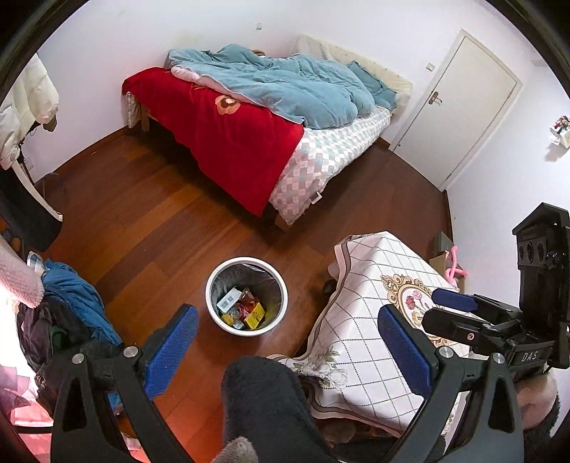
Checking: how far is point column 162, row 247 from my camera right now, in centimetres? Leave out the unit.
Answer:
86.1
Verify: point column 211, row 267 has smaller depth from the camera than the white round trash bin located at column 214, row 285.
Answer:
no
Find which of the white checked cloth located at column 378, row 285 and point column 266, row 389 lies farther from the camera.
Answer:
white checked cloth located at column 378, row 285
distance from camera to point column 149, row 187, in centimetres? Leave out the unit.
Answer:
100.3
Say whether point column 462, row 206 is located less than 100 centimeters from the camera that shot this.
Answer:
no
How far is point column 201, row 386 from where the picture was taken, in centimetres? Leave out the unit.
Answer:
61.5
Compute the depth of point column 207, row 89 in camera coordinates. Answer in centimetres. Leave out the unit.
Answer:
81.6
